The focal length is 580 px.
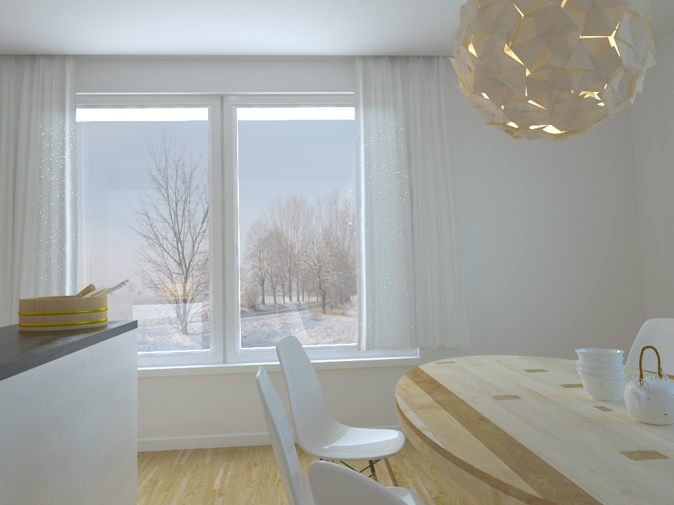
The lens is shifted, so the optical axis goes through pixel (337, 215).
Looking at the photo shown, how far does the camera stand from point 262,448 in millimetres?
3882

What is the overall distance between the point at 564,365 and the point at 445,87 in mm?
2315

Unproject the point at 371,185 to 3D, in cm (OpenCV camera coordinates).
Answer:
(25, -22, 418)

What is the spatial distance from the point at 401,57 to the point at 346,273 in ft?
5.37

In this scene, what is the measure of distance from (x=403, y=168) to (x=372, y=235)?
1.71 ft

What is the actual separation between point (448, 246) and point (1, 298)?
120 inches

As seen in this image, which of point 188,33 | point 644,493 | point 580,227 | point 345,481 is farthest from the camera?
point 580,227

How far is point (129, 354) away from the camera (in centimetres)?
282

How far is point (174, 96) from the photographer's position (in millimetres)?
4200

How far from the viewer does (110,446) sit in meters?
2.50

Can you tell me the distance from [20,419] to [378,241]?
270 cm

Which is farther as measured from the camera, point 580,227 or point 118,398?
point 580,227

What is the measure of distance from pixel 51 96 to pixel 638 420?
3919 mm

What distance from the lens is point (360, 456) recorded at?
7.38ft

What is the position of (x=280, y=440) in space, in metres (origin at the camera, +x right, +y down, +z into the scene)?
(-0.15, 0.59, 1.52)

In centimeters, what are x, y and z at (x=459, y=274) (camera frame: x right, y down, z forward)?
(86, 42, 412)

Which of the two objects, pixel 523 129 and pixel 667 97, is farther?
pixel 667 97

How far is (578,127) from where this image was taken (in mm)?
1851

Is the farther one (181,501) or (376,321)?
(376,321)

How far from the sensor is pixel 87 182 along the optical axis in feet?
13.5

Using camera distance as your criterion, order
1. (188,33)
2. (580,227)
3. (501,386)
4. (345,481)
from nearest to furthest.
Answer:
(345,481)
(501,386)
(188,33)
(580,227)

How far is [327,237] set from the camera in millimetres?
4235

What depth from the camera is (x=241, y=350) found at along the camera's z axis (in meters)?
4.10
